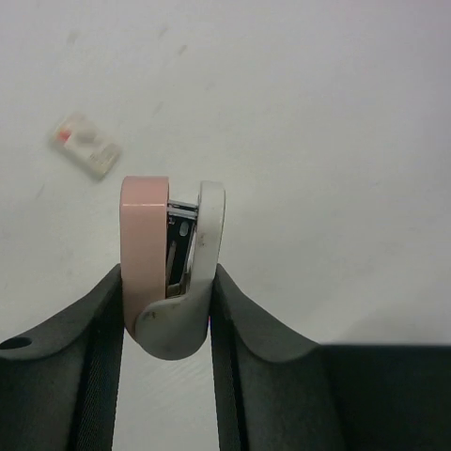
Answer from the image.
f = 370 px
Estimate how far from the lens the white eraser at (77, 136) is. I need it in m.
0.311 m
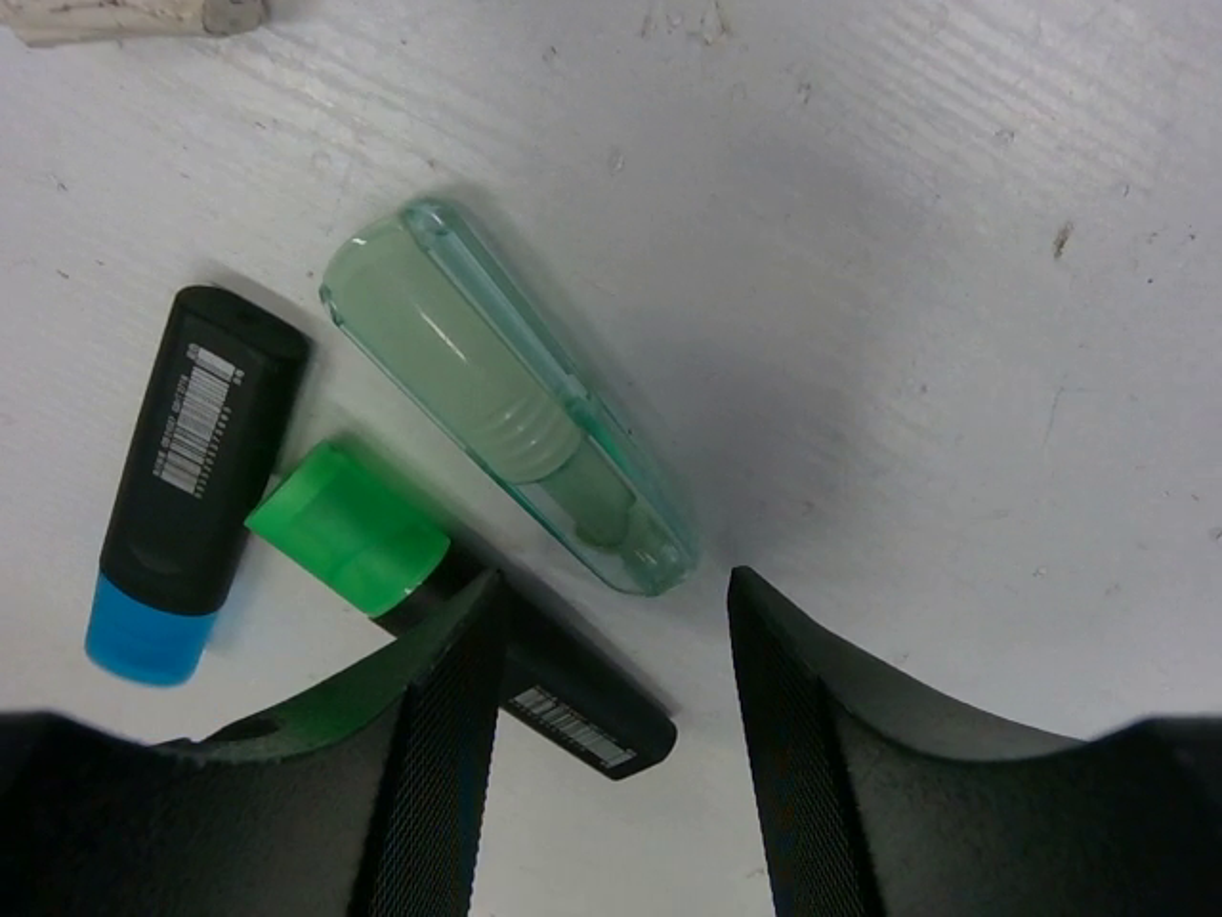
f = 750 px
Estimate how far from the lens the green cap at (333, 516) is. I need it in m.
0.144 m
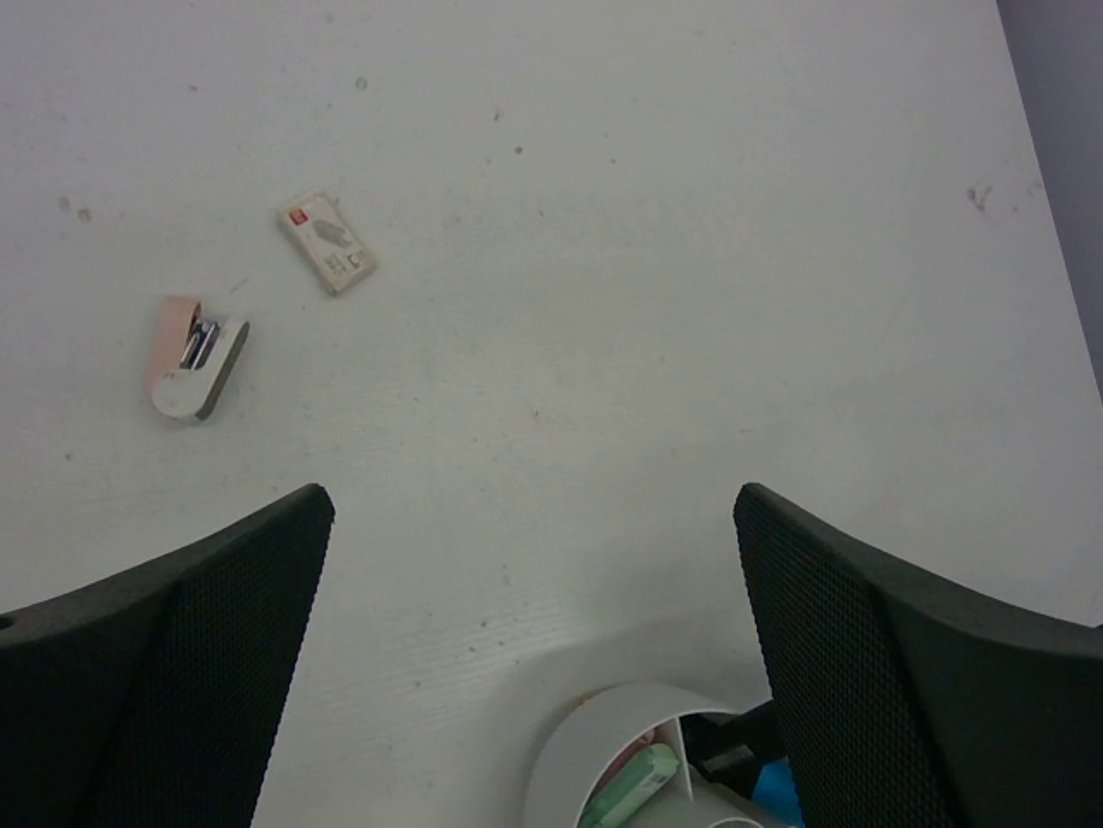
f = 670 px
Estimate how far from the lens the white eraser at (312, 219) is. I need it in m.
0.391 m
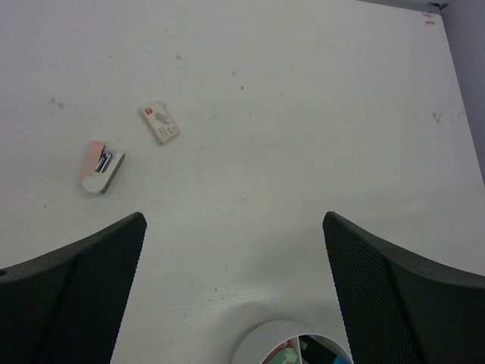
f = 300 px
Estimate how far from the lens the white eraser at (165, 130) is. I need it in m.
0.410 m
